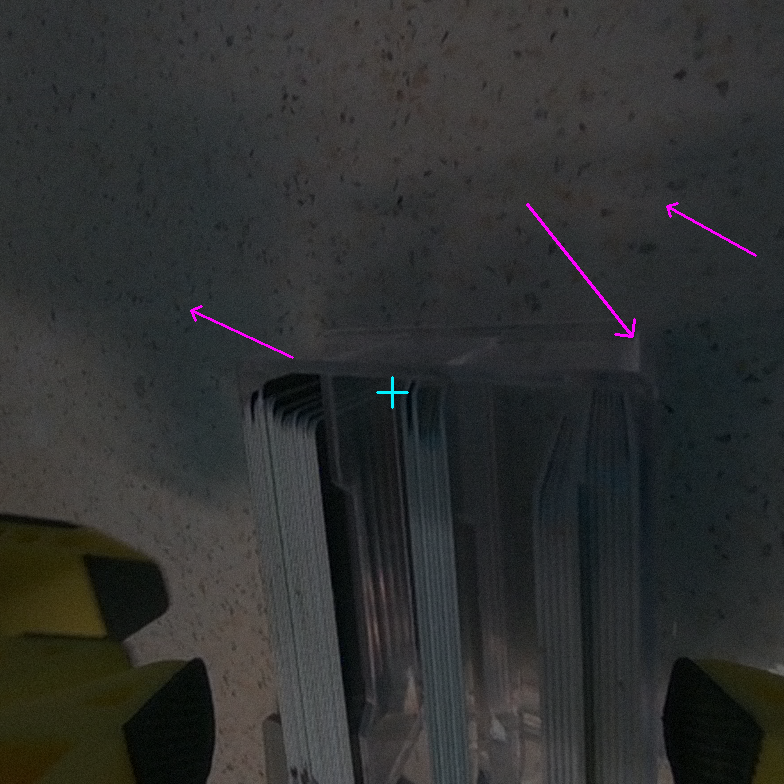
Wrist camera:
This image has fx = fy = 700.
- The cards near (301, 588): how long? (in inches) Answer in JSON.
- {"estimate_in": 3.4}
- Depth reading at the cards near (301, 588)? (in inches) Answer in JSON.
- {"estimate_in": 5.5}
